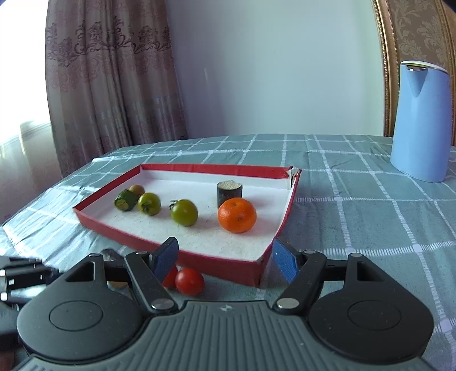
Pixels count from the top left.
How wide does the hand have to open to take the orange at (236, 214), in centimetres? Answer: approximately 5 centimetres
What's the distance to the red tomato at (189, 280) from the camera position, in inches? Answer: approximately 7 inches
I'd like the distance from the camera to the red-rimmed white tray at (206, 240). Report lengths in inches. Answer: approximately 10 inches
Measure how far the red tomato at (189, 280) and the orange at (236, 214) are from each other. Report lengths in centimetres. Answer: approximately 9 centimetres
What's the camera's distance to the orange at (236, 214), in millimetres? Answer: approximately 240 millimetres
